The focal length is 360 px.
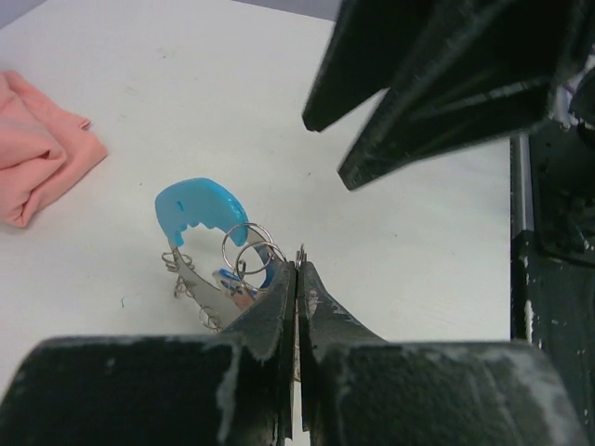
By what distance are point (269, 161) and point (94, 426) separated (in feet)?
1.199

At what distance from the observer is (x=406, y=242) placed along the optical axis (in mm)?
335

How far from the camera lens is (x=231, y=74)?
0.469 m

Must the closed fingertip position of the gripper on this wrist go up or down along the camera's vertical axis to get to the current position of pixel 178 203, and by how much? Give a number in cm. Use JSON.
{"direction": "up", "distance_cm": 2.9}

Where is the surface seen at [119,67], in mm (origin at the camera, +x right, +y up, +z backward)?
(-240, 202, -469)

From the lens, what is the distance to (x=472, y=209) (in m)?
0.361

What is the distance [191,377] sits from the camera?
3.1 centimetres

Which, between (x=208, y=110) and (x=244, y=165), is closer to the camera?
(x=244, y=165)

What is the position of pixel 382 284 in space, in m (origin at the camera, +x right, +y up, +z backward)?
(0.067, -0.053, -0.309)

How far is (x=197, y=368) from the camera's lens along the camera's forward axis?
0.105 ft

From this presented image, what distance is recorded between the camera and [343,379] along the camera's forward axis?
0.105 feet

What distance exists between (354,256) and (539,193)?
206 mm

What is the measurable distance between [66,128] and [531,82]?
40.5 cm

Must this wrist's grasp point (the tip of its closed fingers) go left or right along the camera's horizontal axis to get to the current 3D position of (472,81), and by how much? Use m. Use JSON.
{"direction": "right", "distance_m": 0.061}

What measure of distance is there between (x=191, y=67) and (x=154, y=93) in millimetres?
67

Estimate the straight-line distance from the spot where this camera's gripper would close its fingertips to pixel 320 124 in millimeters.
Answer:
71

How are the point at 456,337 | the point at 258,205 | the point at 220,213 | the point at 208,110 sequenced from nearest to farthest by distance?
the point at 220,213 → the point at 456,337 → the point at 258,205 → the point at 208,110

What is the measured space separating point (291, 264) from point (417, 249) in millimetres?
219

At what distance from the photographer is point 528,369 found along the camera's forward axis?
0.104 ft

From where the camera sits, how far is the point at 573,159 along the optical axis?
34.1cm

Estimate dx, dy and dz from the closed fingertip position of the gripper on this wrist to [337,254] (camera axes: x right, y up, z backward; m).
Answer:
(0.033, -0.009, -0.175)

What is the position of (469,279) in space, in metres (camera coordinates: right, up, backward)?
(0.145, -0.050, -0.317)

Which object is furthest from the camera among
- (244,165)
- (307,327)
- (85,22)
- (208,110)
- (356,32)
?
(85,22)

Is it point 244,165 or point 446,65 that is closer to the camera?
point 446,65

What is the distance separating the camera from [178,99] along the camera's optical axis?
43.6 centimetres

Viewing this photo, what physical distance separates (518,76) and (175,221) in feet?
0.599

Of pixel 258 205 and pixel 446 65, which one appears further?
pixel 258 205
